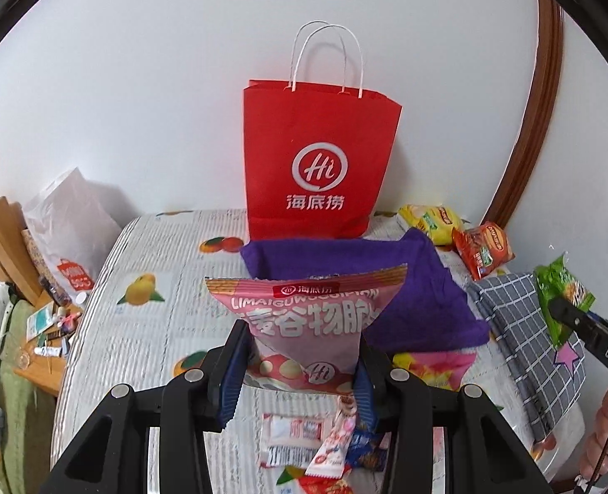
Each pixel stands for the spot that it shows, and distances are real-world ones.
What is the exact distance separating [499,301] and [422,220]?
231 mm

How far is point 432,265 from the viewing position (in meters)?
0.42

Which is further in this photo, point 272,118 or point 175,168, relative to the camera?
point 175,168

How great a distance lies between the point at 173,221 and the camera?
1.605 feet

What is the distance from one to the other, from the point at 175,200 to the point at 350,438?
21.26 inches

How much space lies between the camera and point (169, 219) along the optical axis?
49.3 centimetres

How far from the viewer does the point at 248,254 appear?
389 millimetres

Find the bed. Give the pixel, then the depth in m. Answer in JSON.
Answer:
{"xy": [155, 326], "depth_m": 0.305}

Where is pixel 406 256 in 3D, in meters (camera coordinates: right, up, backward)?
(0.189, -0.017, -0.444)

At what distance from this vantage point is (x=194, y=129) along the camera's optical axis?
0.41 m

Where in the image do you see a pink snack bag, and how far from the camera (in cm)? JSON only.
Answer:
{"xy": [308, 318], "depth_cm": 8.4}

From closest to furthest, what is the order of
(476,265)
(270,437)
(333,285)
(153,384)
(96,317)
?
(333,285)
(270,437)
(153,384)
(96,317)
(476,265)

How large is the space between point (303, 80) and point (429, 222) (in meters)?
0.37

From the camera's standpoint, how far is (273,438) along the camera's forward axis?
8.48 inches

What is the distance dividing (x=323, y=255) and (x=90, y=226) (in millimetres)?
467

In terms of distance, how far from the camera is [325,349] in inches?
3.28

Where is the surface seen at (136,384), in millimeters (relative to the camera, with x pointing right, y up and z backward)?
(-211, -170, -236)

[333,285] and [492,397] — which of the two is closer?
[333,285]

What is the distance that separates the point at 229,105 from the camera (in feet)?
1.29
